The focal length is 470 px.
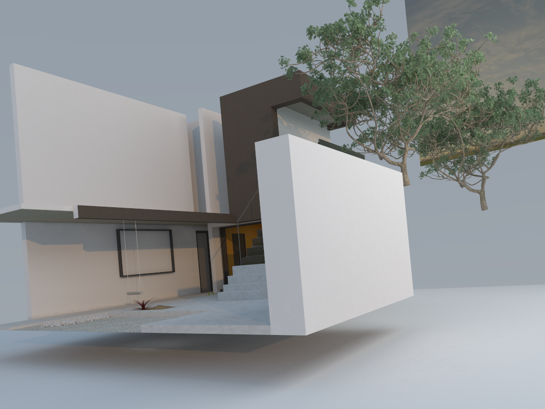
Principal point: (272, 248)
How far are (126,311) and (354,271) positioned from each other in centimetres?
522

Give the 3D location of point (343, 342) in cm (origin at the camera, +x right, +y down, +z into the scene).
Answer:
(123, 164, 822)

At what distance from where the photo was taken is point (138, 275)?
42.5 feet

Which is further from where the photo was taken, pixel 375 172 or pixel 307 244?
pixel 375 172

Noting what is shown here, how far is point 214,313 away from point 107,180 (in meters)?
6.62

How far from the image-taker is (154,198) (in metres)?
13.8

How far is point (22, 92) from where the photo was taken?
35.2ft

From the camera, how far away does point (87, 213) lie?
380 inches

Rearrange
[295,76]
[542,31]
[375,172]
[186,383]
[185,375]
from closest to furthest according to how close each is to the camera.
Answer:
1. [186,383]
2. [185,375]
3. [375,172]
4. [295,76]
5. [542,31]

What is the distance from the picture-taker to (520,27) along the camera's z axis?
19552 mm

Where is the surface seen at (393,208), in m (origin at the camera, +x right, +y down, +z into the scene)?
(2.17, -0.72, 8.41)

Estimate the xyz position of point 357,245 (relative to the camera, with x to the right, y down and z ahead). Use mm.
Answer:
(1259, -47, 6925)

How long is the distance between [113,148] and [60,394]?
8099mm

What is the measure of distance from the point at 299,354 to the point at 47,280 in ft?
21.8

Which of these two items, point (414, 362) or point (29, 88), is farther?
point (29, 88)

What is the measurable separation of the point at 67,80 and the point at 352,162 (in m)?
8.41

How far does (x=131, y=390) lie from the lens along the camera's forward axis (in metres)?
6.19

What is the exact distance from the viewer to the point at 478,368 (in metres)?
5.76

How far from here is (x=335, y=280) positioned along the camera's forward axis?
6.20 m

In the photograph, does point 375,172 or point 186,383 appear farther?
point 375,172

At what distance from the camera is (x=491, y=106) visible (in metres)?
14.2

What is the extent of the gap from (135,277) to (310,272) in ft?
27.9

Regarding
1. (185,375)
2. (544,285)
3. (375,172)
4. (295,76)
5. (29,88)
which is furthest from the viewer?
(544,285)
